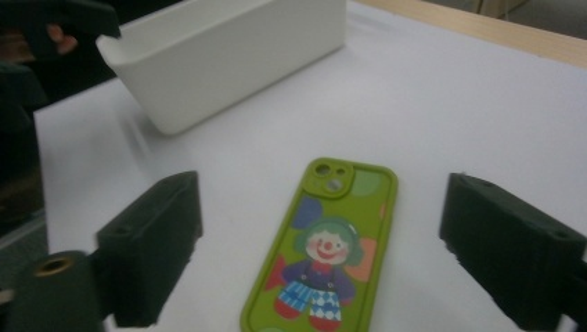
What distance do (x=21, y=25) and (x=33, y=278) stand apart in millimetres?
276

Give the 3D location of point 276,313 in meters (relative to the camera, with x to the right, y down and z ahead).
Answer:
(-0.010, 0.091, 0.184)

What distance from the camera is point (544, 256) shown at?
0.208ft

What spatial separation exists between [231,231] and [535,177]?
23.9cm

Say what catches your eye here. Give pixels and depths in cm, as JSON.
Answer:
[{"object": "phone case", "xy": [326, 249], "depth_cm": 20.6}, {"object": "white tray", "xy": [229, 62], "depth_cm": 31.6}]

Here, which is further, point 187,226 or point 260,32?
point 260,32

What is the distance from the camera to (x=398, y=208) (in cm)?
23.2

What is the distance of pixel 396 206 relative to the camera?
0.23 meters

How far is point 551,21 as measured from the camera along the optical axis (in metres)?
1.52

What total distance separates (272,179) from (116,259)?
212 mm

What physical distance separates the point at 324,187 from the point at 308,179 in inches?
0.69

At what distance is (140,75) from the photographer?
0.906 feet

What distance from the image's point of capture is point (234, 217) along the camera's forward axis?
25.1cm

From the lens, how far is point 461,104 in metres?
0.29

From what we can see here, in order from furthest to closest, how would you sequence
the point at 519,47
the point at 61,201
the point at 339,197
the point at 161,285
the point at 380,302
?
the point at 519,47, the point at 61,201, the point at 339,197, the point at 380,302, the point at 161,285

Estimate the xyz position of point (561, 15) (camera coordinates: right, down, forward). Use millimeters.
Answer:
(1373, -767, 1536)

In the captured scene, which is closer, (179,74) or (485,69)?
(179,74)

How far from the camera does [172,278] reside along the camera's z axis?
7.5 centimetres
